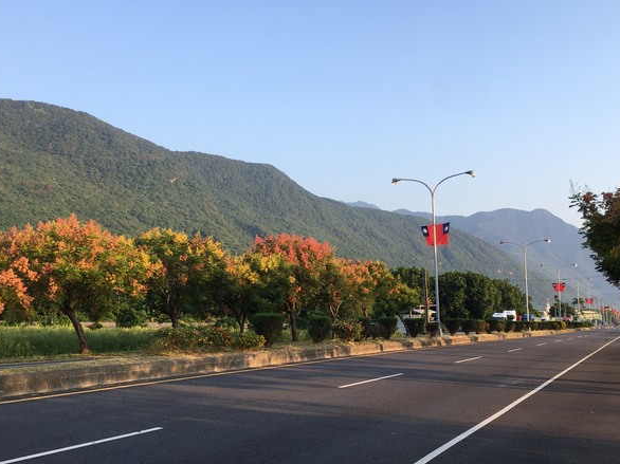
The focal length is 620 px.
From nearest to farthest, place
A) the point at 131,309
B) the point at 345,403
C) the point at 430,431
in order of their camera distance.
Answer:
the point at 430,431 < the point at 345,403 < the point at 131,309

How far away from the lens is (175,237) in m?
33.0

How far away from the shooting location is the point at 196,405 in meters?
11.2

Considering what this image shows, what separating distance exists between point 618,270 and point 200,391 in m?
16.8

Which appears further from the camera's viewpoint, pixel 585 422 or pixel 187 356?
pixel 187 356

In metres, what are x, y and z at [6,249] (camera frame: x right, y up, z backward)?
(-12.51, -0.75, -25.55)

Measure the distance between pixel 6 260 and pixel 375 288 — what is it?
32875 mm

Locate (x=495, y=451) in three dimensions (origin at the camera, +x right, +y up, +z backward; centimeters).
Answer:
(233, -276, -766)

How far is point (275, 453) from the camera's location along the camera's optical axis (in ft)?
24.2

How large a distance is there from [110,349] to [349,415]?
2568cm

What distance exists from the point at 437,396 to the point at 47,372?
28.3ft

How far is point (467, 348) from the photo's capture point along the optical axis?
32519 millimetres

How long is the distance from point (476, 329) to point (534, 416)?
156 ft

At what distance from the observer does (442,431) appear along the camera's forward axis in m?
8.84

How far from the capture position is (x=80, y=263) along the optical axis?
25.1 m

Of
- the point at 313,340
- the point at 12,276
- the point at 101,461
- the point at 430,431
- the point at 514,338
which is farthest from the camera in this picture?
the point at 514,338

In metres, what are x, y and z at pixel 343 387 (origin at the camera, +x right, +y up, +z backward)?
(0.75, -3.53, -13.91)

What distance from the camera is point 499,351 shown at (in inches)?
1155

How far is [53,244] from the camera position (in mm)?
25712

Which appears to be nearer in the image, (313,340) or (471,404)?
(471,404)

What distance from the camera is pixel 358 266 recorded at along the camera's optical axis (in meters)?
48.1

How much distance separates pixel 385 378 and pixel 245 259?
60.4ft

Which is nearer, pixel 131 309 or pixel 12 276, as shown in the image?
pixel 12 276
